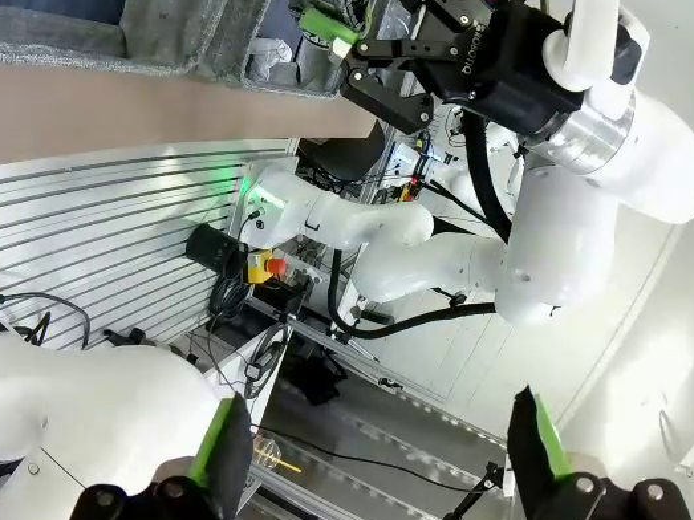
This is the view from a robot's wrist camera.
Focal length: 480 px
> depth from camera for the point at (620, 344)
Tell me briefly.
About 3.30 m from the camera.
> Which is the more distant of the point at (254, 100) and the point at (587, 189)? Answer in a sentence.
The point at (254, 100) is deeper.
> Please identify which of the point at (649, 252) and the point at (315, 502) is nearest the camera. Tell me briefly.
Going with the point at (315, 502).
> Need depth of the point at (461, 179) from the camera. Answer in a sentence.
The depth is 2.08 m.
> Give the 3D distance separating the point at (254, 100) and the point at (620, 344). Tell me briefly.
About 3.59 m, straight-line.
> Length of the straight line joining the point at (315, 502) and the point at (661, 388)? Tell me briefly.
Somewhere around 2.49 m.
